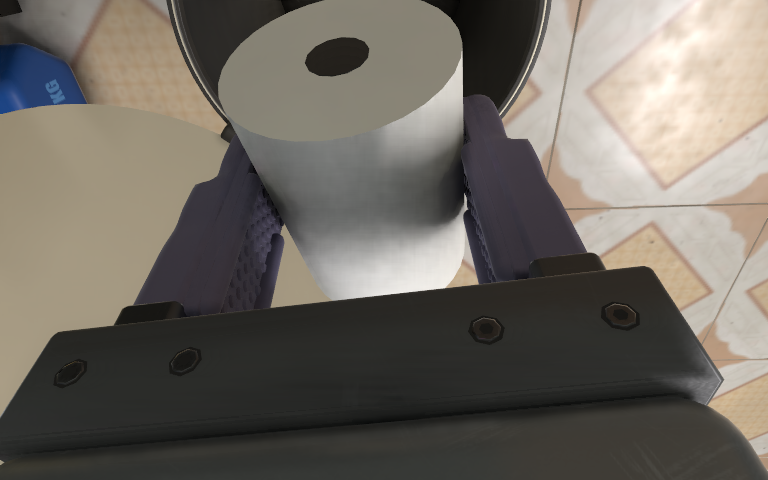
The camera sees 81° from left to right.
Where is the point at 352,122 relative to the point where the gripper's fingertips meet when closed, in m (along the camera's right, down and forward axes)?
(-0.001, 0.005, -0.056)

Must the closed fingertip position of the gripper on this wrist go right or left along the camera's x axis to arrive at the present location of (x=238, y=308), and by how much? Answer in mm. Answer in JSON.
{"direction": "left", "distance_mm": 28}

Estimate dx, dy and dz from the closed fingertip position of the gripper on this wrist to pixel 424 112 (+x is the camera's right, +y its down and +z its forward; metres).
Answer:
(0.014, 0.003, -0.054)

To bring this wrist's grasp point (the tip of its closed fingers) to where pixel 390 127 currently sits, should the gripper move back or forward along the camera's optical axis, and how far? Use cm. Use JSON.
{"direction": "back", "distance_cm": 5.7}

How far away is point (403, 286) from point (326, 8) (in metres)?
0.083

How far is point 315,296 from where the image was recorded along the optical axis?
285mm

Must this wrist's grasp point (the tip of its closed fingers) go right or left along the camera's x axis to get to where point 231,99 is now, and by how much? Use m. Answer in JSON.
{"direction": "left", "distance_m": 0.030}

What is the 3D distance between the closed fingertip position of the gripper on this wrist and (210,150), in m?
0.199

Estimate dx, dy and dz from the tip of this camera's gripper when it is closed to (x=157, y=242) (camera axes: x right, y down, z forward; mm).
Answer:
(-112, 31, 86)

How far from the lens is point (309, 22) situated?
0.401 feet

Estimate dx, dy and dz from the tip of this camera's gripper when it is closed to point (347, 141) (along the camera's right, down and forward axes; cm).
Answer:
(-0.2, 1.0, -5.7)

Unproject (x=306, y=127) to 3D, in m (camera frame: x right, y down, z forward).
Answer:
(-0.016, -0.024, 0.096)

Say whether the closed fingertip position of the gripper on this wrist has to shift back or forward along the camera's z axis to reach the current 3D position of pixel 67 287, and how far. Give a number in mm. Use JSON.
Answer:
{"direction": "forward", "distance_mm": 42}

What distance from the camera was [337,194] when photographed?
106 millimetres

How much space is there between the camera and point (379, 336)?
64 mm

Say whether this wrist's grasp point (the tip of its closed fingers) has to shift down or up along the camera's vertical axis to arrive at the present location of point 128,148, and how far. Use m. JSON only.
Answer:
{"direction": "up", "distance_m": 0.024}

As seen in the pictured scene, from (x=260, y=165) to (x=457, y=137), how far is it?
5.0 cm

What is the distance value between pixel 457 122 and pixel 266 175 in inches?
1.93

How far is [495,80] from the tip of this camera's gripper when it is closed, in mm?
250

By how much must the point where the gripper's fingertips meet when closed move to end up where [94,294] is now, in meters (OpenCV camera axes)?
(-0.121, 0.054, 0.048)
